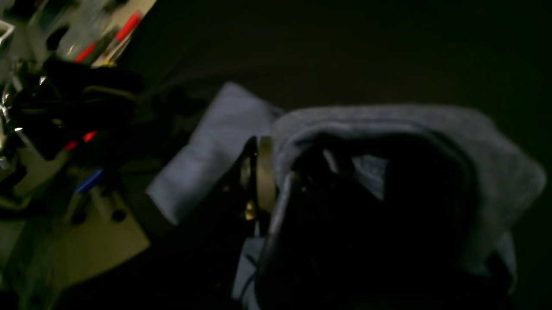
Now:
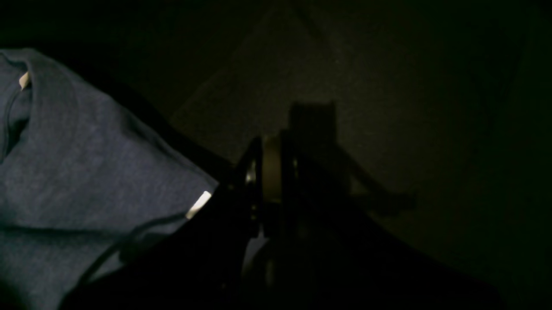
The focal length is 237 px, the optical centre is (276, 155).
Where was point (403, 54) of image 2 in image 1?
[432, 12]
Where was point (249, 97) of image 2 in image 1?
[313, 67]
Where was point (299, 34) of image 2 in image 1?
[346, 21]
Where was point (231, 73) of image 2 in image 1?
[300, 56]
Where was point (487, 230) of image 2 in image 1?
[542, 128]
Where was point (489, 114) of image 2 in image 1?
[525, 35]
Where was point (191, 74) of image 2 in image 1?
[275, 62]
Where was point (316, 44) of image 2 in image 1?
[359, 24]
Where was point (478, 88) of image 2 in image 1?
[510, 19]
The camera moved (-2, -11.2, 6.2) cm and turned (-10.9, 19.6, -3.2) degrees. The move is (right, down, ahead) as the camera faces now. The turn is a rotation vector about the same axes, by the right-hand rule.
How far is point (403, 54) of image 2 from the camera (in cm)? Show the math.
Match in image 1: (432, 12)
Lens distortion: small
Without the rotation = (432, 12) rotated by (10.9, -19.6, 3.2) degrees = (354, -21)
Shift in y = -21 - 54 = -75 px
Pixels from centre = -21 - 155 = -176 px
Depth = (focal length * move down - pixels from centre * move ahead) / shift = (237 * (-11.2) - (-176) * 6.2) / (-75) = (-2654.4 - (-1091.2)) / (-75) = -1563.2 / (-75) = 20.8 cm
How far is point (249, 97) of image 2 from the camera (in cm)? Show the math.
Match in image 1: (313, 67)
Lens distortion: small
Without the rotation = (313, 67) rotated by (10.9, -19.6, 3.2) degrees = (237, 11)
Shift in y = 11 - 97 = -86 px
Pixels from centre = 11 - 155 = -144 px
Depth = (focal length * move down - pixels from centre * move ahead) / shift = (237 * (-11.2) - (-144) * 6.2) / (-86) = (-2654.4 - (-892.8)) / (-86) = -1761.6 / (-86) = 20.5 cm
